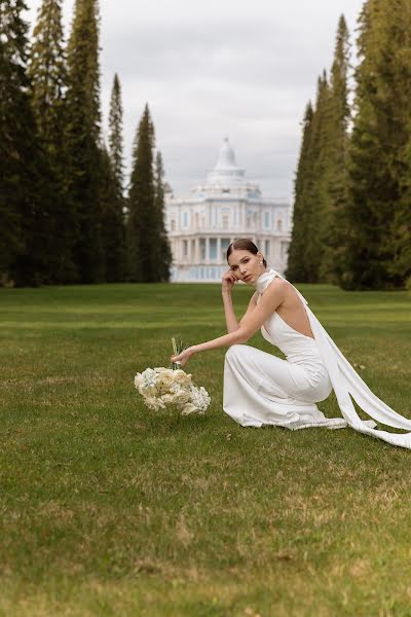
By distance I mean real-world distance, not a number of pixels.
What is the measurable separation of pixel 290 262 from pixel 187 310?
47093 mm

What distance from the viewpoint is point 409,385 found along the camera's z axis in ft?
30.7

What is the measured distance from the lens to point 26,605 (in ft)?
10.0

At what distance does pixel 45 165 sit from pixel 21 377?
30.9 meters

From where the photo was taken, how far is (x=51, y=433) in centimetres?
636

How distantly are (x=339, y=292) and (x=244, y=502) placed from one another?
112 feet

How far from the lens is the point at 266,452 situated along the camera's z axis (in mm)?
5703

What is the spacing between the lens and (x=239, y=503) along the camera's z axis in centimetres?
442

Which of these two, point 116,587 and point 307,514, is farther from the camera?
point 307,514

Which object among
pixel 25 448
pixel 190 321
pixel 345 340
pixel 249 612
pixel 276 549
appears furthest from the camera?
pixel 190 321

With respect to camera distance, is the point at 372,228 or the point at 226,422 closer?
the point at 226,422

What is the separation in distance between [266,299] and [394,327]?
39.2 feet

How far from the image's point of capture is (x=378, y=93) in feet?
131

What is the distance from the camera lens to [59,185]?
4144 centimetres

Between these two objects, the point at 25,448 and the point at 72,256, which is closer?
the point at 25,448

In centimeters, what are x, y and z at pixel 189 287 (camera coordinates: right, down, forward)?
(-85, -113, 4891)

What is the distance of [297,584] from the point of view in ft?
10.7

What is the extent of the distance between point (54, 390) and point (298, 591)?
18.7 ft

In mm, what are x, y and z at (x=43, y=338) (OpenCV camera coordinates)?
(-2592, 485, 14625)

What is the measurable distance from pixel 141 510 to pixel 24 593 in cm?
113

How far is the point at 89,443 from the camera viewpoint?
19.6 ft

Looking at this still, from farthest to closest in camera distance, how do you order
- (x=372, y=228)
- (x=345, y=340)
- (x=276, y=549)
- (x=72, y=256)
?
(x=72, y=256) → (x=372, y=228) → (x=345, y=340) → (x=276, y=549)

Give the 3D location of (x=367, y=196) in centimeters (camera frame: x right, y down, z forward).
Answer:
(716, -493, 4041)
